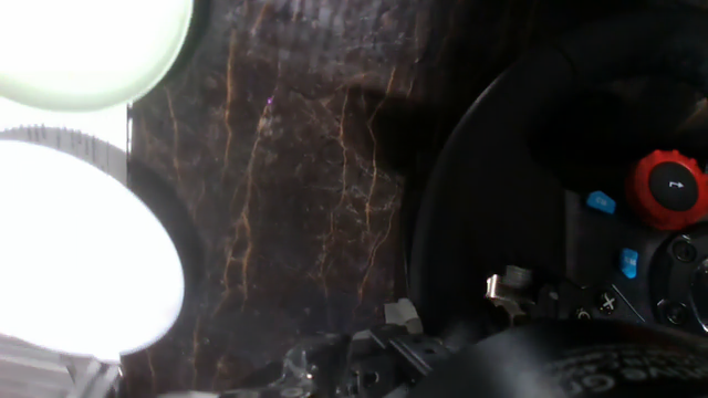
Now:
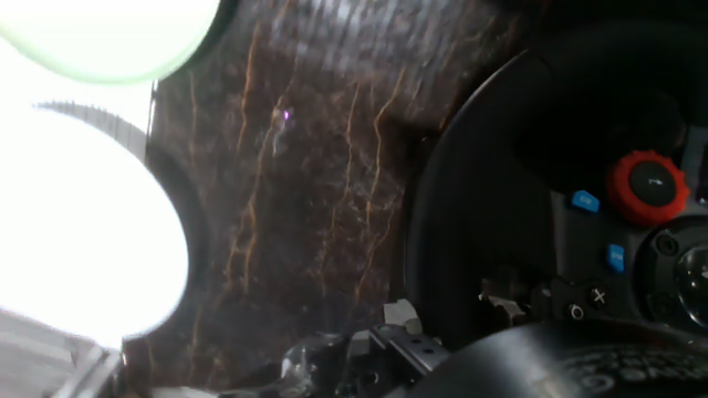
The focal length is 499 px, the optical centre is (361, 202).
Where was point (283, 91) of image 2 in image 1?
[268, 99]
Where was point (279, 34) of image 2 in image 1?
[258, 42]
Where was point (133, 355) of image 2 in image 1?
[132, 367]
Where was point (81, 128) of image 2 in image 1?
[55, 156]
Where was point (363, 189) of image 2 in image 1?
[361, 191]
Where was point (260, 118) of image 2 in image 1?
[246, 129]
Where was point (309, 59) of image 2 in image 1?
[292, 64]
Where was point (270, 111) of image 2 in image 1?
[256, 120]
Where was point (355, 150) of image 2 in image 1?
[350, 154]
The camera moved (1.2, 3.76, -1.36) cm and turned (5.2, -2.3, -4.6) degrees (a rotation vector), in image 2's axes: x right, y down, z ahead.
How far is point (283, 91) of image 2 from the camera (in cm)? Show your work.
In image 1: (268, 99)
Lens distortion: small
With the camera's turn undone = (268, 99) rotated by (-5.2, 2.3, 4.6) degrees = (296, 140)
Shift in y = 140 - 91 = 49 px
Pixels from centre = 140 - 202 = -62 px
Depth = (focal length * move down - pixels from centre * move ahead) / shift = (499 * 3.76 - (-62) * (-1.36)) / 49 = (1876.24 - 84.32) / 49 = 1791.92 / 49 = 36.6 cm
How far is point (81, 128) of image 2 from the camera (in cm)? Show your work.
In image 1: (55, 156)
Lens distortion: small
With the camera's turn undone = (55, 156) rotated by (-5.2, 2.3, 4.6) degrees = (86, 179)
Shift in y = 179 - 128 = 51 px
Pixels from centre = 179 - 202 = -23 px
Depth = (focal length * move down - pixels from centre * move ahead) / shift = (499 * 3.76 - (-23) * (-1.36)) / 51 = (1876.24 - 31.28) / 51 = 1844.96 / 51 = 36.2 cm
